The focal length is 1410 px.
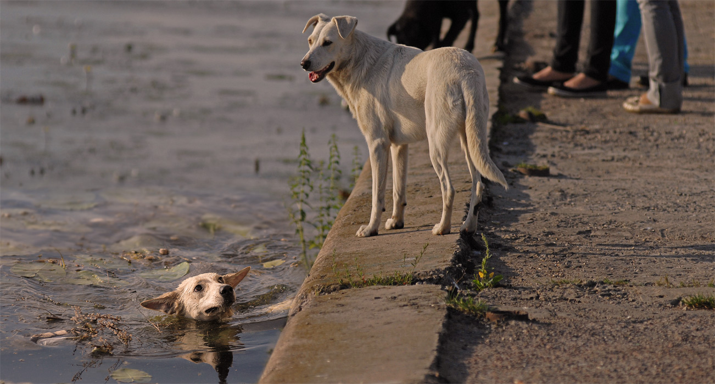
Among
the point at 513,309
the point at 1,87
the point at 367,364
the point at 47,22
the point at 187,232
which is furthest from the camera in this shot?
the point at 47,22

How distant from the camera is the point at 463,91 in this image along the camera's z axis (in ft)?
22.6

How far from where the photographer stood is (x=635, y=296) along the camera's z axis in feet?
20.0

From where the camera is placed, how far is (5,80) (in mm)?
19344

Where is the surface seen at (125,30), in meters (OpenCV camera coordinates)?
(-4.45, -3.10, 27.09)

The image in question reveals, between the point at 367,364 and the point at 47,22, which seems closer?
the point at 367,364

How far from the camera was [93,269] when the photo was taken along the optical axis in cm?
934

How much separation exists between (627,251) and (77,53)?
16575 mm

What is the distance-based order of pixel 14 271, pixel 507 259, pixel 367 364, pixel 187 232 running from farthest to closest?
pixel 187 232 → pixel 14 271 → pixel 507 259 → pixel 367 364

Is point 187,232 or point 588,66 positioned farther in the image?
point 588,66

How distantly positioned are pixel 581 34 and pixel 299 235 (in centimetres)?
1212

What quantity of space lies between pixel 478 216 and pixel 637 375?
3206 mm

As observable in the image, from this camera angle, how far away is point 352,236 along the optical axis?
7.81 meters

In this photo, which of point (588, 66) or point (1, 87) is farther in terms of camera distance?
point (1, 87)

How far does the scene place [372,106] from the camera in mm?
7738

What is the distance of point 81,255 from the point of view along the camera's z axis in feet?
32.4

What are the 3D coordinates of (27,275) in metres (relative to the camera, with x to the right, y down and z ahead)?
(-2.09, 0.53, 8.96)

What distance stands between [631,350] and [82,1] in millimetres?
28986

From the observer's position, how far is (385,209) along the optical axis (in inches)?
336

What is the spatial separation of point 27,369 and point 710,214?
4.11 m

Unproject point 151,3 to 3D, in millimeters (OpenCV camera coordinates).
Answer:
(-4927, -4533, 33875)

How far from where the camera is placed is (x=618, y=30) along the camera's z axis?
15.0 metres

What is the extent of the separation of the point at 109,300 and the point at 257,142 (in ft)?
23.5
